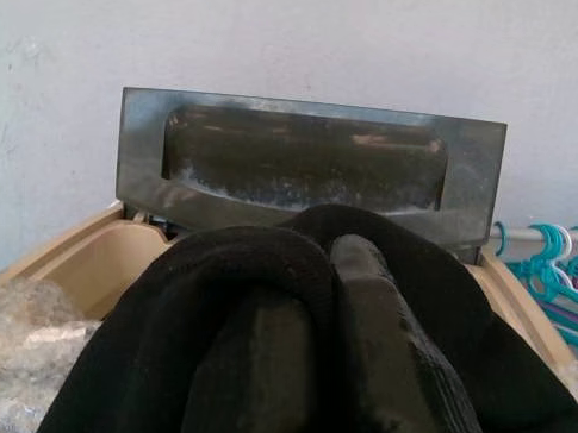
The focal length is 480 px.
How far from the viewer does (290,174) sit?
0.556 metres

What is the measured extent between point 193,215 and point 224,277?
1.693ft

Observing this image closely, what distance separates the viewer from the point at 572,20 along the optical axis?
0.667m

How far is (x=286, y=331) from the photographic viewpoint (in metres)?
0.062

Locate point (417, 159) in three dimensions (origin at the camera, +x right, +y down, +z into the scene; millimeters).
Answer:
(138, -61, 533)

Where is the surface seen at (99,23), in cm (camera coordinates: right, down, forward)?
(-28.8, -29.4, 73.6)

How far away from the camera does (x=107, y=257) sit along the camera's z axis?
21.77 inches

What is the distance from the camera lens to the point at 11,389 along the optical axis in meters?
0.269

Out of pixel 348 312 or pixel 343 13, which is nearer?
pixel 348 312

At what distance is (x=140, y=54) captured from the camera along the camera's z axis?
0.734 meters

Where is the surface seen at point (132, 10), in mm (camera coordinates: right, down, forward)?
(-233, -307, 723)

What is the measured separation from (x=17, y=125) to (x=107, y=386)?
33.35 inches

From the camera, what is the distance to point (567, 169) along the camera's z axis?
0.701 metres

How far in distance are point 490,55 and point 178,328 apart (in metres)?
0.723

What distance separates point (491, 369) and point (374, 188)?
0.432 m

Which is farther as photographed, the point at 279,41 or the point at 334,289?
the point at 279,41

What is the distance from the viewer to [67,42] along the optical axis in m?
0.748

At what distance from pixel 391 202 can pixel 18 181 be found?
2.024ft

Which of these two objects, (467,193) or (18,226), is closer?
(467,193)

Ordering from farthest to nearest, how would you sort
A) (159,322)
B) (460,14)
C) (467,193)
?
(460,14) → (467,193) → (159,322)

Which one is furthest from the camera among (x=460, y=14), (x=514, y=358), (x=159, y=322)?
(x=460, y=14)

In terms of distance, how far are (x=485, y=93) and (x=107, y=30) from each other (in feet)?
1.845

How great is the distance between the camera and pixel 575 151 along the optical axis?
69.7 centimetres
